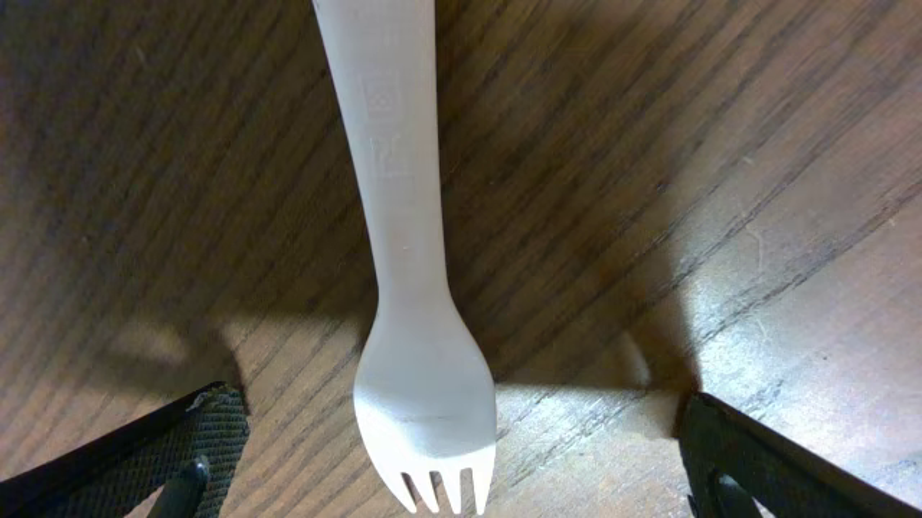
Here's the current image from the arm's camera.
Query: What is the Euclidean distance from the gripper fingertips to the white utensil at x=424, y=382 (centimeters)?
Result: 1.8 centimeters
